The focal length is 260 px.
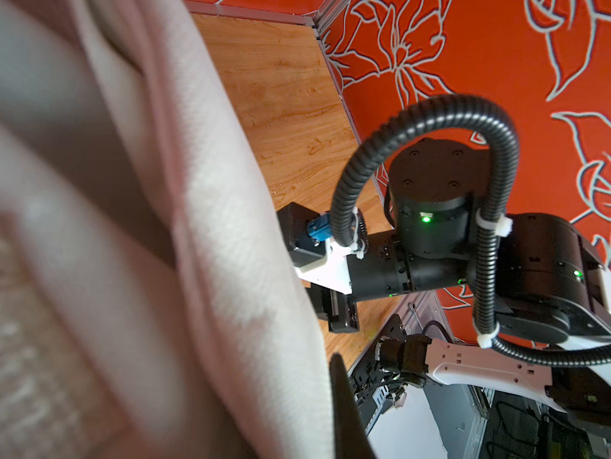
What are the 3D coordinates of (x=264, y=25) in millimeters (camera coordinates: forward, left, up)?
(558, 87, 418)

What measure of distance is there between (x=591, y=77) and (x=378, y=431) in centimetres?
75.8

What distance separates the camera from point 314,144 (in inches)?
23.27

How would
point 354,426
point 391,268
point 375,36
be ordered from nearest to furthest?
point 354,426, point 391,268, point 375,36

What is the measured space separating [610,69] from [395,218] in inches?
21.64

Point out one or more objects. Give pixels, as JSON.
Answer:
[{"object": "cloth", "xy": [229, 238]}]

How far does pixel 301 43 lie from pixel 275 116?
22.6 centimetres

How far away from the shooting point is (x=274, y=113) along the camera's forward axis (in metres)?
0.536

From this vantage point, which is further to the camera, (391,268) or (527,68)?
(527,68)

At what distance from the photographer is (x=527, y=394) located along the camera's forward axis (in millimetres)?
364

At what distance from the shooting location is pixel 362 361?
569 millimetres

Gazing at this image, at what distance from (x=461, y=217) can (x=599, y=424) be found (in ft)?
1.229

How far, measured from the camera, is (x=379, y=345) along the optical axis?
59.9 centimetres

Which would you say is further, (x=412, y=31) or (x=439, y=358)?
(x=412, y=31)

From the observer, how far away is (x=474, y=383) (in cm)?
43.4

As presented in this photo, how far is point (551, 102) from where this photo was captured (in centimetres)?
45.3

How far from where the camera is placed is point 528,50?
44.7cm

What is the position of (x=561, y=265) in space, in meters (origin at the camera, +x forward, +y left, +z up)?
(0.148, -0.158, -0.021)
